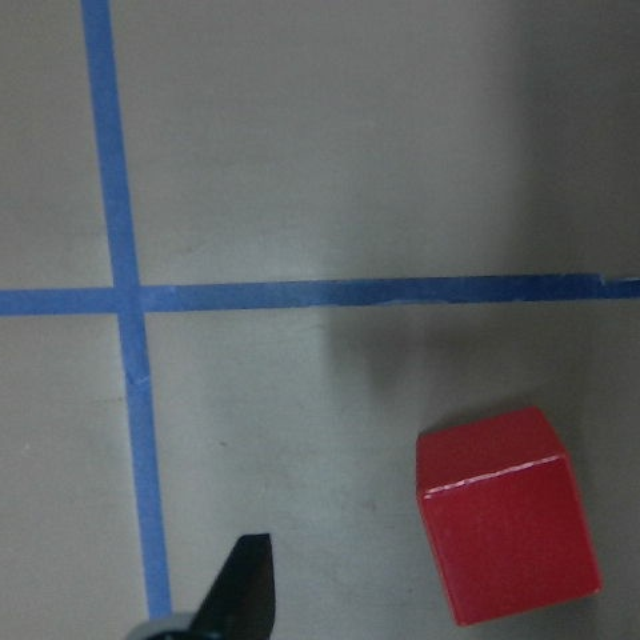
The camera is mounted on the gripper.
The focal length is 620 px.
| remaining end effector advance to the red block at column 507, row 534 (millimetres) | 31 |
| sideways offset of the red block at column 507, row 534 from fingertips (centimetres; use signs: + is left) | -1.8 |
